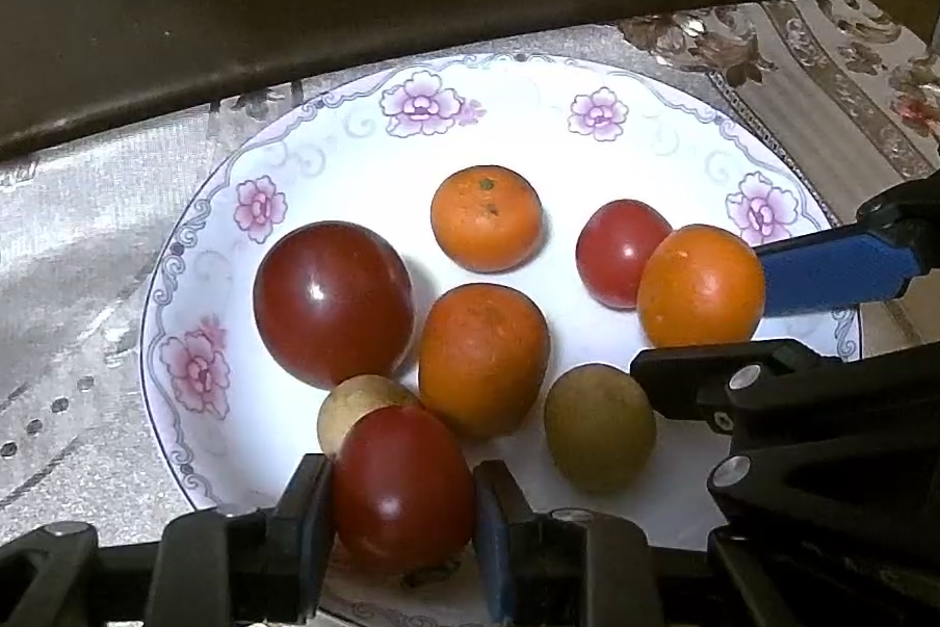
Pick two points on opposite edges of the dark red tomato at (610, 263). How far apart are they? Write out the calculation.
True size ≈ 2.8 cm
Edge pixels: (594, 297), (640, 202)
Apparent size = √((640 - 594)² + (297 - 202)²) = 106 px
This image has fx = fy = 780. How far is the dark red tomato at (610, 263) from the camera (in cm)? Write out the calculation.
Distance = focal length · true size / apparent size = 780 · 2.8 / 106 = 20.6 cm
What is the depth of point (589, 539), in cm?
10.1
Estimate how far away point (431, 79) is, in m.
0.243
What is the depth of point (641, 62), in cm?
28.2
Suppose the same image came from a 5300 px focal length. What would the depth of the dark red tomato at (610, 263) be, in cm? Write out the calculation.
Distance = focal length · true size / apparent size = 5300 · 2.8 / 106 = 140.0 cm
